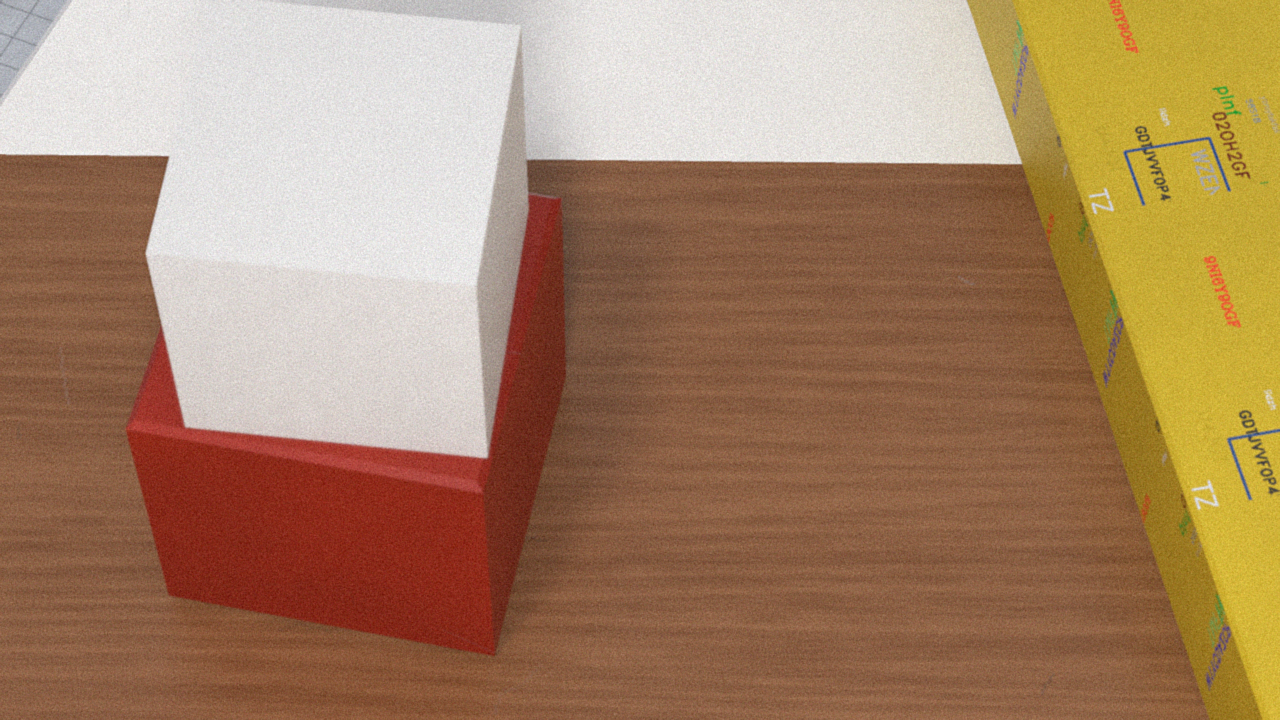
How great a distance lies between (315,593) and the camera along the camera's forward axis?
18.19 inches

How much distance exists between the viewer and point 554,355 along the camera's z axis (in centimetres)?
47.6

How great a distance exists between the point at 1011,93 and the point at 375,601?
14.5 centimetres

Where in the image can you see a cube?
[344, 225]

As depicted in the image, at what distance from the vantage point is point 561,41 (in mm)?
535

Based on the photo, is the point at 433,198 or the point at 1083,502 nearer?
the point at 433,198

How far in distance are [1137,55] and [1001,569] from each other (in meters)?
0.090

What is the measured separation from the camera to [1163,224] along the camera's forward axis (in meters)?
0.483

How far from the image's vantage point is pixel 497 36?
1.355 ft

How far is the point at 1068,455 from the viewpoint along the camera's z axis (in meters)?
0.489

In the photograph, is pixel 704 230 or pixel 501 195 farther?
pixel 704 230

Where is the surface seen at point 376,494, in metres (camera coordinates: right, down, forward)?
(-0.038, 0.019, 0.432)

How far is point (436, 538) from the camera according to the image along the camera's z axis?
1.442 feet

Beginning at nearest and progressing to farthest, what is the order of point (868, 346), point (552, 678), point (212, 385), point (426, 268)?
point (426, 268) → point (212, 385) → point (552, 678) → point (868, 346)

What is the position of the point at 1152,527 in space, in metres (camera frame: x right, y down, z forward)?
(0.081, 0.026, 0.477)

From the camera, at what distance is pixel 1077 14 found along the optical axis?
0.506 metres

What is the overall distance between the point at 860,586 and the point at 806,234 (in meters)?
0.068

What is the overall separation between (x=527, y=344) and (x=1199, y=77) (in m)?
0.130
